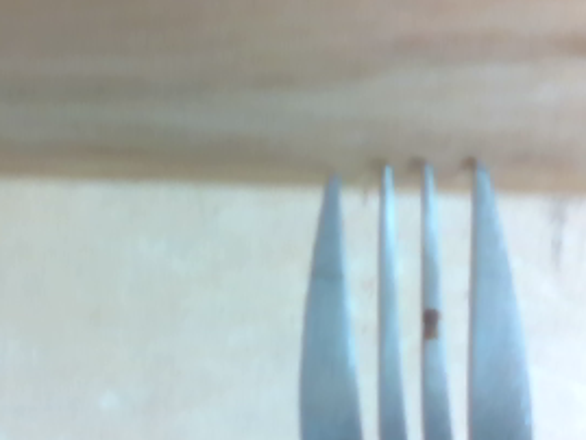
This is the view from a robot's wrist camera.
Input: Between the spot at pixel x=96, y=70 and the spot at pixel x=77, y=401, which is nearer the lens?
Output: The spot at pixel x=96, y=70 is the nearer one.
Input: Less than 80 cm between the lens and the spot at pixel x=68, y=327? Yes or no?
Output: Yes.
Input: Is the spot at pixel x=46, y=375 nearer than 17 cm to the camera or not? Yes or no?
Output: No.
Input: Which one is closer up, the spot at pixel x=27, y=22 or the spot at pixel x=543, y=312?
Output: Should be the spot at pixel x=27, y=22.
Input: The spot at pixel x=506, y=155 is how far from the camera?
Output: The spot at pixel x=506, y=155 sits about 16.4 cm away.
